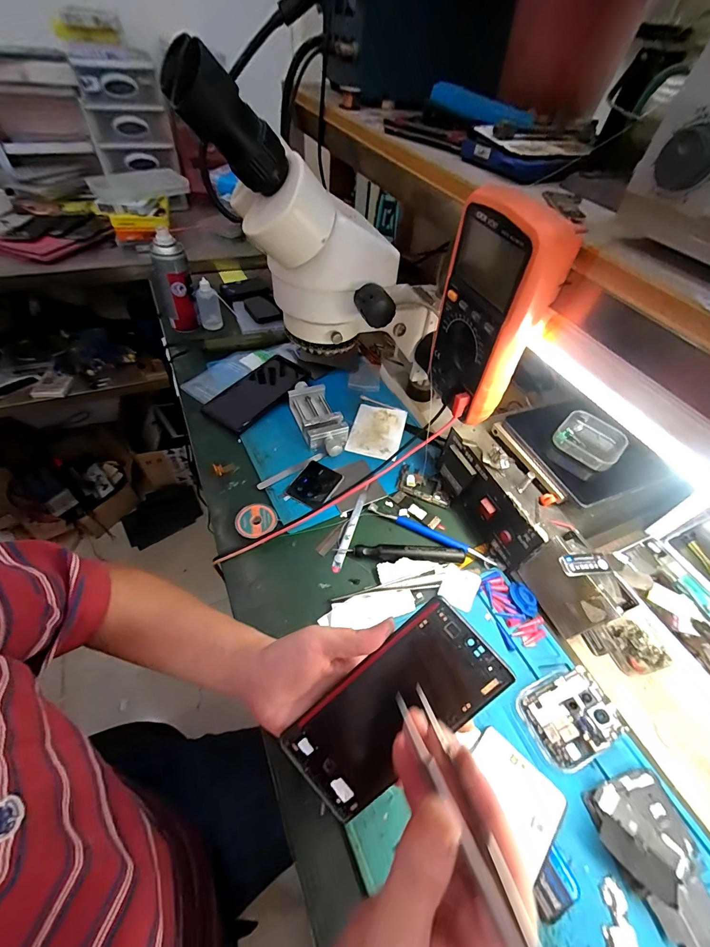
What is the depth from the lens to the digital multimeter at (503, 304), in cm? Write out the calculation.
Edges: (542, 200), (441, 400)
Physical span across the line of sight ≈ 19.4 cm
Span in pixels = sqrt((542 - 441)^2 + (400 - 200)^2) = 224 px
Focal length ≈ 370 px
Distance from the camera = focal length * physical span / span in pixels = 370 * 19.4 / 224 = 32.0 cm
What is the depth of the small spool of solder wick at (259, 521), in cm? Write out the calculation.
Edges: (234, 521), (278, 521)
Physical span across the line of sight ≈ 5.2 cm
Span in pixels = 278 - 234 = 44 px
Distance from the camera = focal length * physical span / span in pixels = 370 * 5.2 / 44 = 43.7 cm
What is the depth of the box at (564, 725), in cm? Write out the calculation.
Edges: (541, 678), (596, 756)
Physical span across the line of sight ≈ 8.4 cm
Span in pixels = sqrt((596 - 541)^2 + (756 - 678)^2) = 95 px
Distance from the camera = focal length * physical span / span in pixels = 370 * 8.4 / 95 = 32.7 cm
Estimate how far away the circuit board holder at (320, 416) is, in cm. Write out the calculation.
Edges: (299, 382), (338, 454)
Physical span across the line of sight ≈ 11.8 cm
Span in pixels = sqrt((338 - 299)^2 + (454 - 382)^2) = 82 px
Distance from the camera = focal length * physical span / span in pixels = 370 * 11.8 / 82 = 53.2 cm
